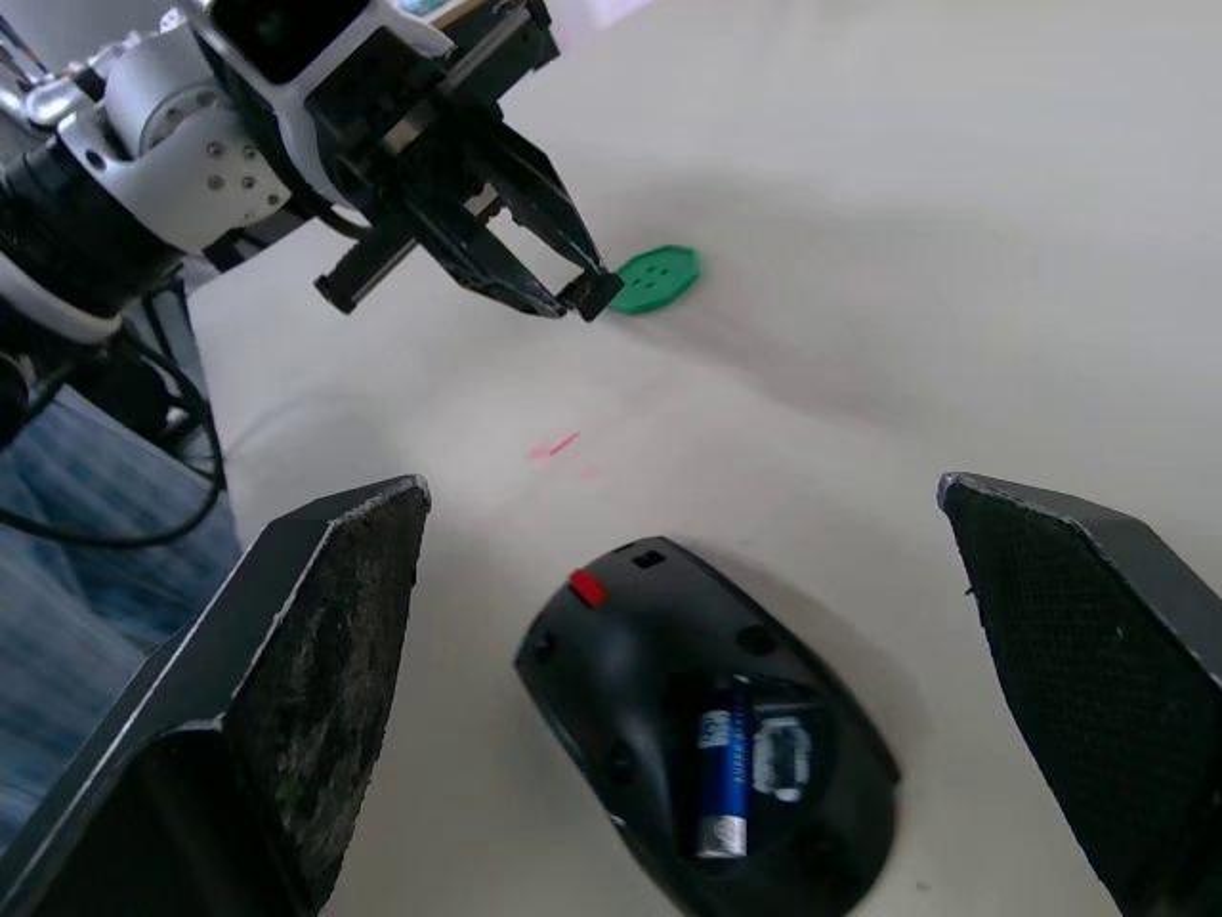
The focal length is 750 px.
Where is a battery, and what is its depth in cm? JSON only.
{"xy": [722, 721], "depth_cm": 15.9}
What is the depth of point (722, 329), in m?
0.296
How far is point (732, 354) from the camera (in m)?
0.282
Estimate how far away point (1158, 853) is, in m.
0.063
